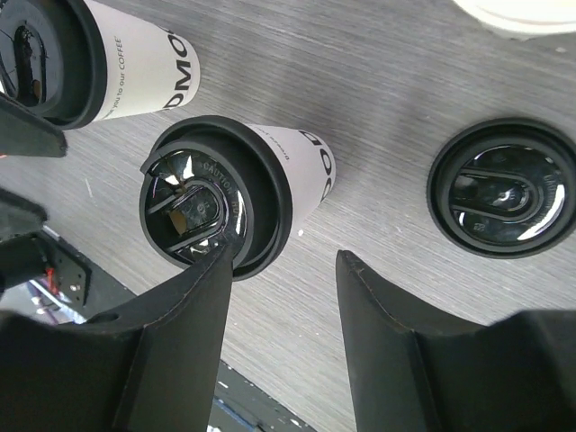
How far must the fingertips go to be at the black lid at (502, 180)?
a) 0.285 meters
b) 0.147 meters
b
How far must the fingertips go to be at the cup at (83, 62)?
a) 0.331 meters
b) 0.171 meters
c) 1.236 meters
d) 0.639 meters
b
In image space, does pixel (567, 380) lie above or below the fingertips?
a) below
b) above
a
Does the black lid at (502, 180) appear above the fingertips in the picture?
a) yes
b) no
a
